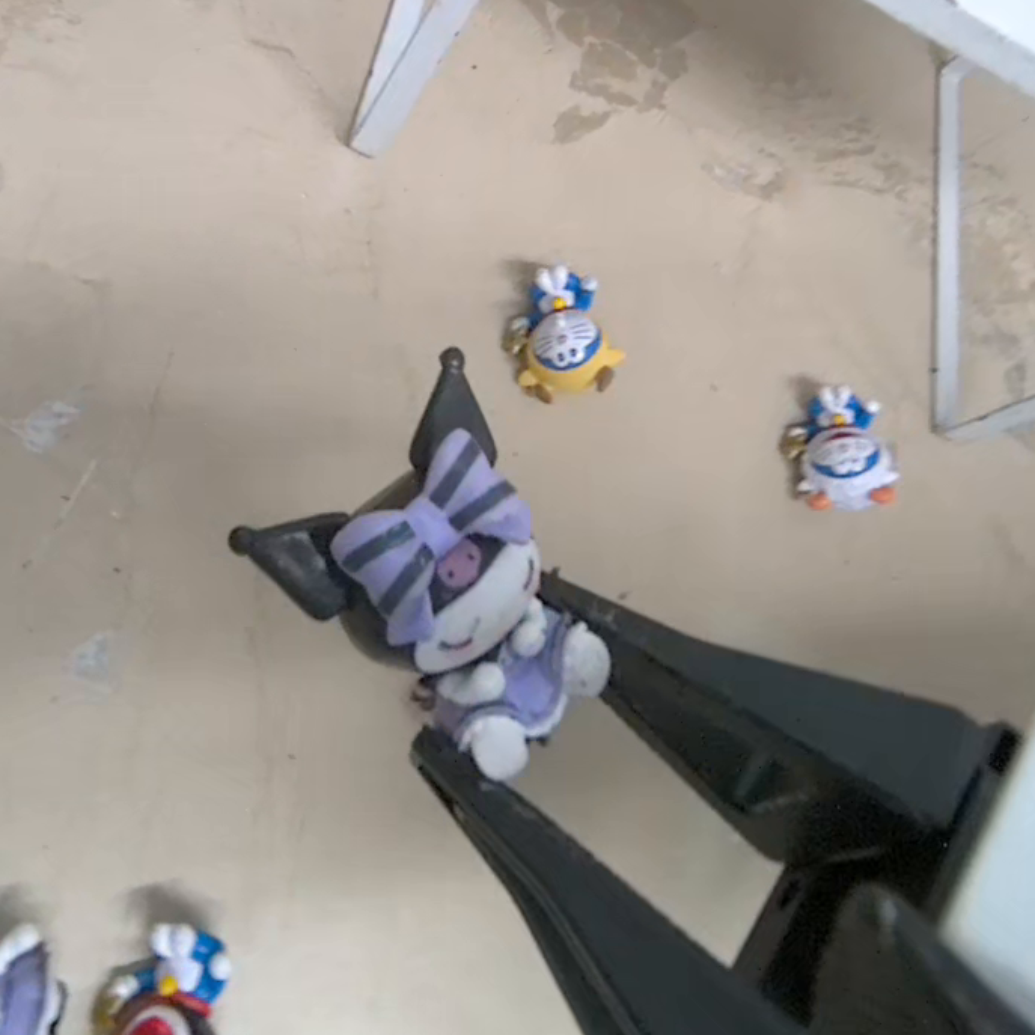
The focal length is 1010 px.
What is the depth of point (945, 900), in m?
0.096
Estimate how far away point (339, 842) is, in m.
0.303
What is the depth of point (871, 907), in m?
0.093
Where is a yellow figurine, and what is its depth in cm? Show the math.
Position in the image: (561, 350)
Edges: (534, 282), (579, 390)
Apparent size = sqrt((579 - 534)^2 + (390 - 282)^2) = 117 px
True size: about 4.5 cm
Distance from the camera = focal length * true size / apparent size = 1010 * 4.5 / 117 = 38.8 cm
